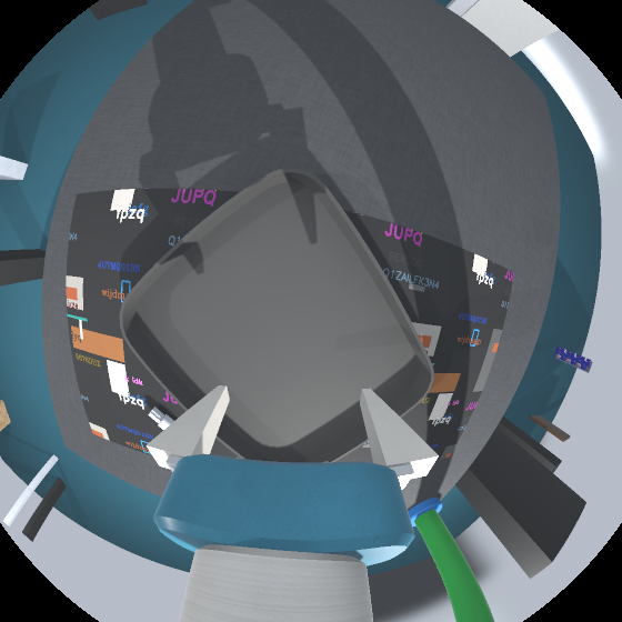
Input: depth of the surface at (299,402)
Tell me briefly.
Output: The surface at (299,402) is at a depth of 22.0 centimeters.
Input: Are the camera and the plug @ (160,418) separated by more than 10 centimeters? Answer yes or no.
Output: Yes
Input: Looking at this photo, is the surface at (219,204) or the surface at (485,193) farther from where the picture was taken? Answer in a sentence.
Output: Checking the surface at (219,204) against the surface at (485,193), the farther from the camera turns out to be the surface at (485,193).
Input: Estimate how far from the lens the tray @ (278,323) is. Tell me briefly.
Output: The scene depth at the tray @ (278,323) is 20.1 centimeters.
